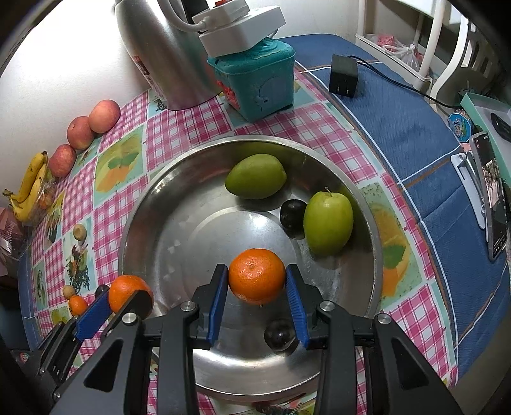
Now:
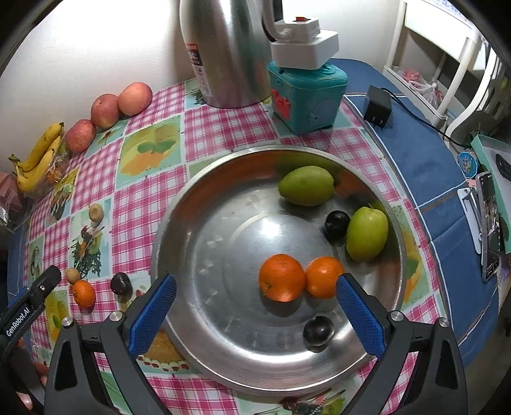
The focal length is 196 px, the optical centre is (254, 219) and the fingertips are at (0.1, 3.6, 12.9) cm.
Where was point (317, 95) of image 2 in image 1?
[258, 76]
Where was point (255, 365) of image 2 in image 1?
[221, 369]
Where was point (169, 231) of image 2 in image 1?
[131, 243]
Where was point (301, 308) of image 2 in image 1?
[261, 310]
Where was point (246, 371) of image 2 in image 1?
[211, 376]
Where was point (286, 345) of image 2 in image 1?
[251, 348]
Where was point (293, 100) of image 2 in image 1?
[235, 87]
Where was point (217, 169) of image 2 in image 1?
[166, 175]
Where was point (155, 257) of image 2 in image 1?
[121, 269]
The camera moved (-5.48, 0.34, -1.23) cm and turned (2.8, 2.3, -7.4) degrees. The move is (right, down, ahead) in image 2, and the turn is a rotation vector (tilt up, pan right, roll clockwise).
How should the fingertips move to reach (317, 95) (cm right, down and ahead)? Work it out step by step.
Same point in image 1: (258, 76)
Lens distortion: too large to triangulate
Depth: about 17.8 cm
Right of the camera: about 7.0 cm
Down from the camera: about -13.8 cm
From the fingertips = (right, down, depth) - fingertips = (7.0, -13.8, 17.8) - (0.1, 3.6, 12.9) = (6.9, -17.4, 4.9) cm
Is that point where the fingertips would close? no
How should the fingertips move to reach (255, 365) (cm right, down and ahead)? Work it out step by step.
Same point in image 1: (221, 369)
Lens distortion: too large to triangulate
Depth: about 14.5 cm
Right of the camera: about 0.1 cm
Down from the camera: about 13.5 cm
From the fingertips = (right, down, depth) - fingertips = (0.1, 13.5, 14.5) - (0.1, 3.6, 12.9) = (0.0, 9.9, 1.6) cm
Is that point where the fingertips would close? no
